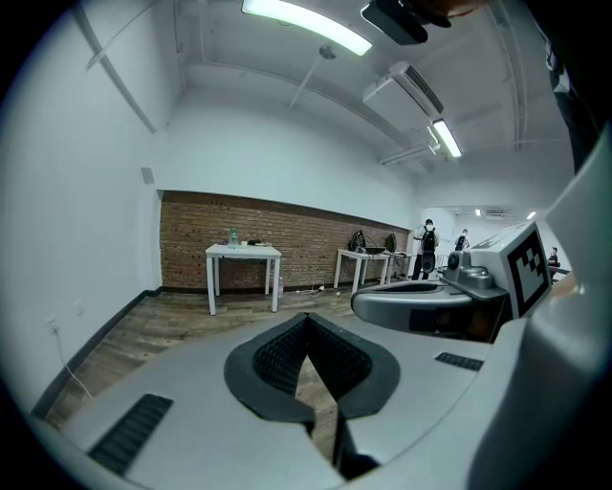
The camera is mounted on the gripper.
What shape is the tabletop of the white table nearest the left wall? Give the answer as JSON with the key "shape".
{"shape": "rectangular"}
Give me the range from the camera to the spot at (x=307, y=173).
209 cm
Estimate depth: the white table seen at (x=243, y=253).
144 cm
Which of these two is further from the camera: the spot at (x=372, y=147), the spot at (x=263, y=292)?
The spot at (x=372, y=147)
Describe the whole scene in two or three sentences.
A wide-angle view shows a room with white walls, a brick section along the lower back wall and a wood-look floor. White tables stand near the brick, and people are visible in the background on the right. In the foreground are the grey and black parts of a gripper, with a black-and-white square marker on a device to the right.
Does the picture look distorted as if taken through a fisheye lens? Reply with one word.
Yes
Estimate depth: the spot seen at (x=232, y=236).
153 cm
